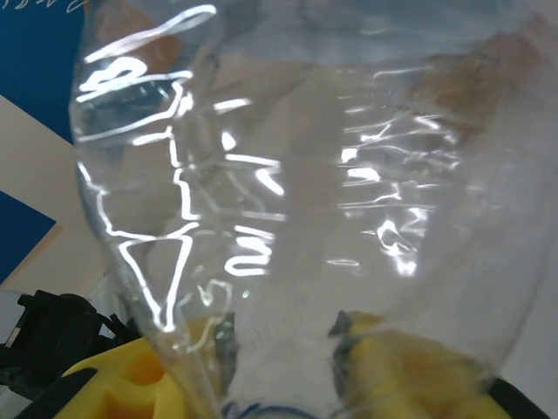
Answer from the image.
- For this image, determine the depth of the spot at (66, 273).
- approx. 24.2 in
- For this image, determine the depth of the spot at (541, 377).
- approx. 7.0 in
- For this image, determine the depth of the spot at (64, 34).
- approx. 19.4 in
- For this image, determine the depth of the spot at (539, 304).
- approx. 7.8 in
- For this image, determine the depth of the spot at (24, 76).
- approx. 19.1 in
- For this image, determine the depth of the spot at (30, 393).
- approx. 11.9 in
